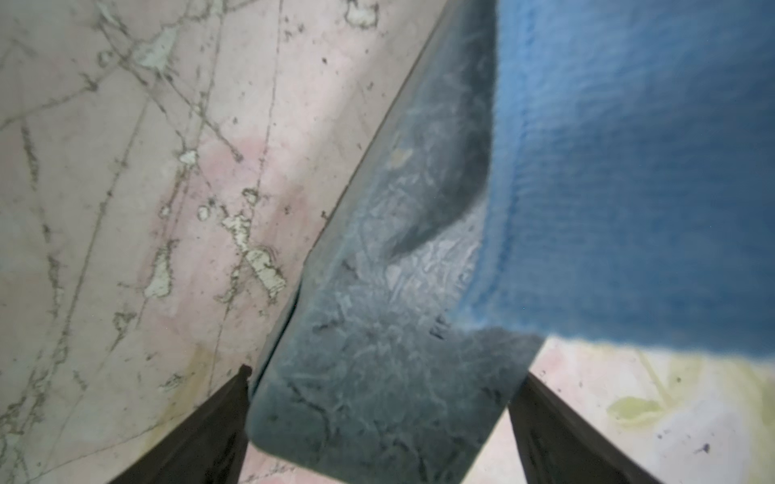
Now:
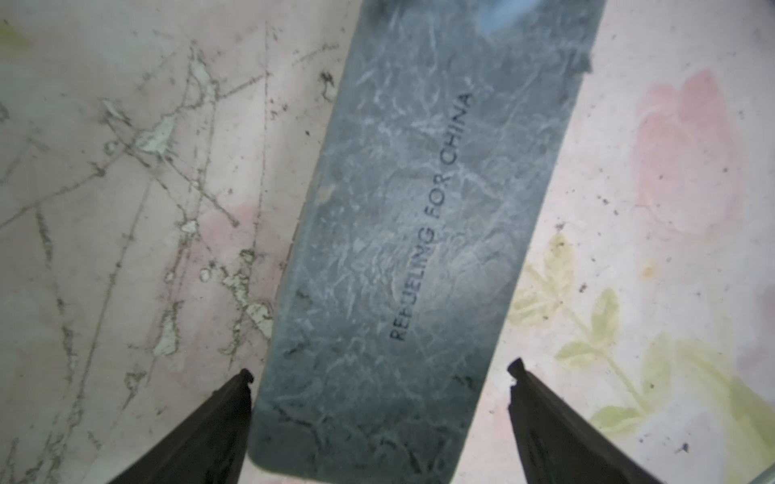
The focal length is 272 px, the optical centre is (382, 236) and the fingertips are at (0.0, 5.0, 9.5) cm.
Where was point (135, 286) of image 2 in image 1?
[127, 218]
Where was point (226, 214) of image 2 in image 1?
[229, 146]
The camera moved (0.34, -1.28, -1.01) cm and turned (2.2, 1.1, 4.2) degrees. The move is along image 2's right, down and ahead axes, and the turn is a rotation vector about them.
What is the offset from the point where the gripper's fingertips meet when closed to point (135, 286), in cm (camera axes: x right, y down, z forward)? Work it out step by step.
In image 1: (127, 218)
Lens distortion: small, but non-square pixels can throw off triangulation
Depth: about 9.8 cm
Right of the camera = (x - centre x) * depth / focal length = (135 - 382) * 9.8 / 272 = -8.9 cm
Down from the camera = (y - centre y) * depth / focal length = (286 - 236) * 9.8 / 272 = 1.8 cm
Offset = (right, down, depth) - fingertips = (-8.9, 1.8, 9.8) - (0.0, 5.0, 9.5) = (-8.9, -3.2, 0.3) cm
Between the fingers? no
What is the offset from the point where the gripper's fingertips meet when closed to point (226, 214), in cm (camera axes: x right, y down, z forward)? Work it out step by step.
In image 1: (229, 146)
Lens distortion: small, but non-square pixels can throw off triangulation
Depth: about 9.9 cm
Right of the camera = (x - centre x) * depth / focal length = (226 - 382) * 9.9 / 272 = -5.7 cm
Down from the camera = (y - centre y) * depth / focal length = (214 - 236) * 9.9 / 272 = -0.8 cm
Offset = (right, down, depth) - fingertips = (-5.7, -0.8, 9.9) - (0.0, 5.0, 9.5) = (-5.7, -5.8, 0.4) cm
Between the fingers? no
